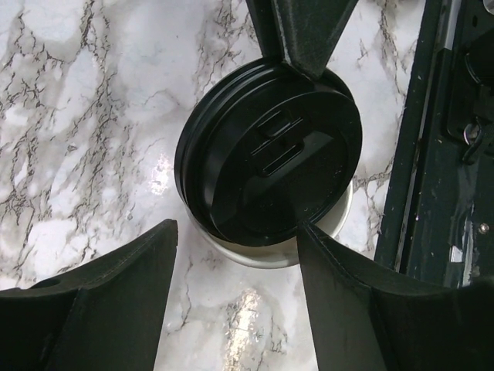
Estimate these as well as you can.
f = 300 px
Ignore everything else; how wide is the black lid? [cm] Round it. Something like 8 centimetres.
